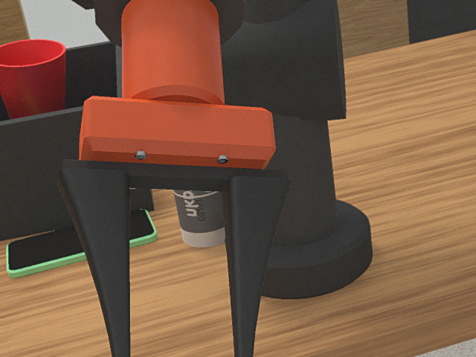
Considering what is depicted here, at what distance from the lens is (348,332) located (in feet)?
1.863

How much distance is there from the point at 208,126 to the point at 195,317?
0.319 meters

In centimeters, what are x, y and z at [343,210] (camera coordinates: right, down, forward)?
(9.0, 2.7, 67.1)

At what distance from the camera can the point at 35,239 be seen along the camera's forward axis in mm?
769

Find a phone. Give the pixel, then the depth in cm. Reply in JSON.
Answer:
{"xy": [66, 247], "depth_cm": 74.4}

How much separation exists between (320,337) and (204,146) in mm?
286

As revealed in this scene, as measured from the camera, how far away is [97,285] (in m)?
0.301

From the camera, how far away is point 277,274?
607mm

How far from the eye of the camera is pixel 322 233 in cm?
62.6

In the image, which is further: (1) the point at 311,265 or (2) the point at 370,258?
(2) the point at 370,258

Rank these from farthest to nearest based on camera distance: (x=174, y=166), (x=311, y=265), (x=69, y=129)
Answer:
1. (x=69, y=129)
2. (x=311, y=265)
3. (x=174, y=166)

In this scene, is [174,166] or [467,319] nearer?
[174,166]

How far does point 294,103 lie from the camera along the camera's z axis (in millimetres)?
567

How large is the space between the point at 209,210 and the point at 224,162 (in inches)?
15.07

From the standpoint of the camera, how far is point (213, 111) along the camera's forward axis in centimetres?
32.9

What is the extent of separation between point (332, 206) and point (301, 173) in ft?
0.157

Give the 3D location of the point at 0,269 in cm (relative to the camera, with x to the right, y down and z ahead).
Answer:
(-22.5, 8.6, 74.0)

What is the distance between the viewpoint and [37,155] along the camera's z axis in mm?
770
